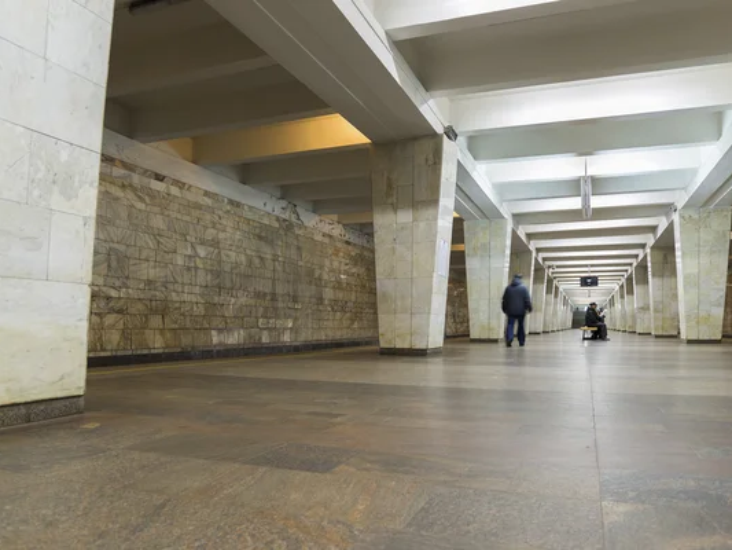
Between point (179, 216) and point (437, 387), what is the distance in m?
9.31

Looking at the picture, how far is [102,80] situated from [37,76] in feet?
2.00

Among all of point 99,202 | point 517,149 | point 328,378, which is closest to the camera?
point 328,378

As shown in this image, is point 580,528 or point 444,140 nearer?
point 580,528

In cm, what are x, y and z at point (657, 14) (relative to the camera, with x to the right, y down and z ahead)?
(472, -422, 904)

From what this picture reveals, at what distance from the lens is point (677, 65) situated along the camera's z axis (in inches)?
372

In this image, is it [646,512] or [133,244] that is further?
[133,244]

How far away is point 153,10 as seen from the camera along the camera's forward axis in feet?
27.5

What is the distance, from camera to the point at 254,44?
9179 millimetres

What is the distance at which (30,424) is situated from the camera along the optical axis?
4100mm

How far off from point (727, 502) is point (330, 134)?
1243 cm

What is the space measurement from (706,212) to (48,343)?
20.8 m

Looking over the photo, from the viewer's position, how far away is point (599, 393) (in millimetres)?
5705

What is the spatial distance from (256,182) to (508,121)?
24.5ft

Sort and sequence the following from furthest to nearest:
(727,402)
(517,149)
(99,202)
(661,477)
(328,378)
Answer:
(517,149) > (99,202) > (328,378) > (727,402) > (661,477)

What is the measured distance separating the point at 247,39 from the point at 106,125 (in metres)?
4.49

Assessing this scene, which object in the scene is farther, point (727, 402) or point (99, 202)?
point (99, 202)

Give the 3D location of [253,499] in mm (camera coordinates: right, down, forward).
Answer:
(-465, 929, 2354)

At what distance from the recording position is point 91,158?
4619 mm

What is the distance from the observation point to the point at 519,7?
8.07 m

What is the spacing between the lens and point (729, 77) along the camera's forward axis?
37.3 feet

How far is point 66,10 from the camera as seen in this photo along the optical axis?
4.46m

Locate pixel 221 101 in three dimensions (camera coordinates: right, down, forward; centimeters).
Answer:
(-297, -359, 1177)
